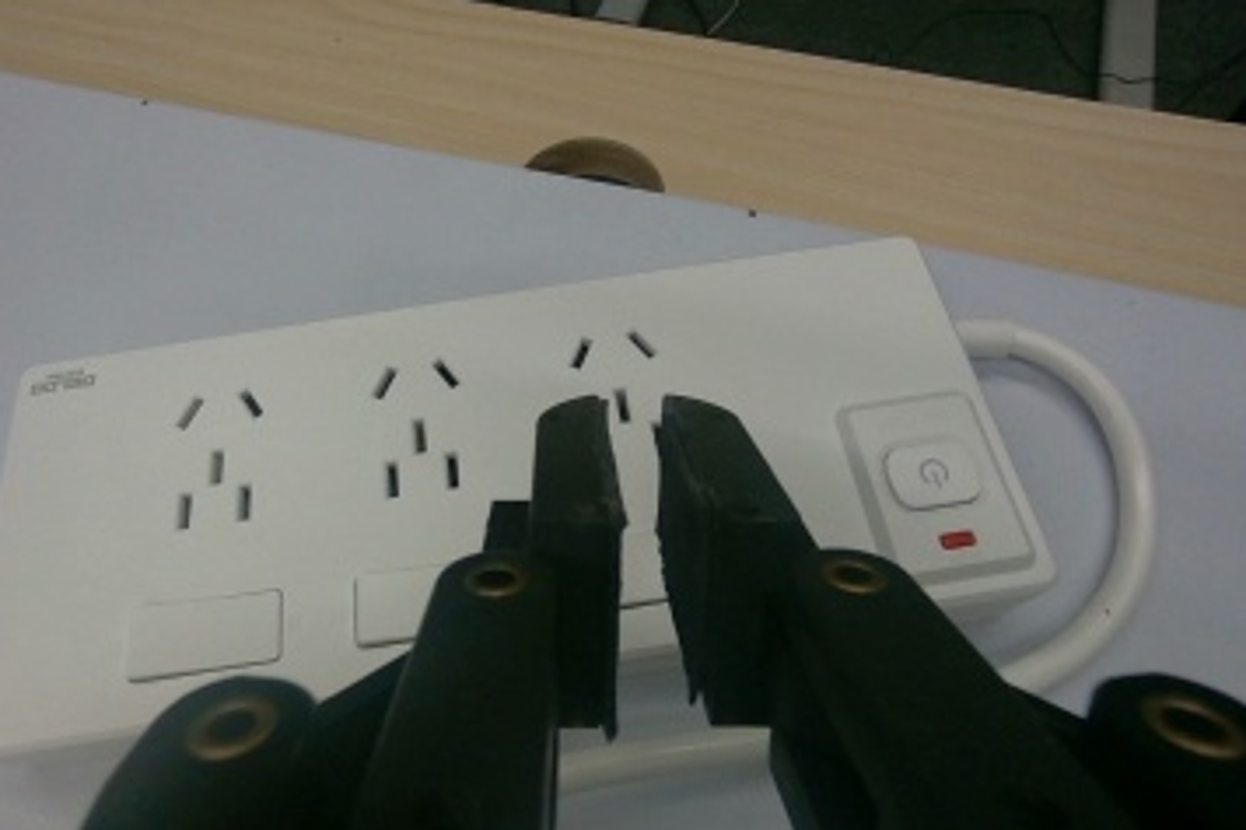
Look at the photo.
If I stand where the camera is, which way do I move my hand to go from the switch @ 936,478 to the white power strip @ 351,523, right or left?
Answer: left
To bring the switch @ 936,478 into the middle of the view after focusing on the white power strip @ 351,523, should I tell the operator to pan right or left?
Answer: right
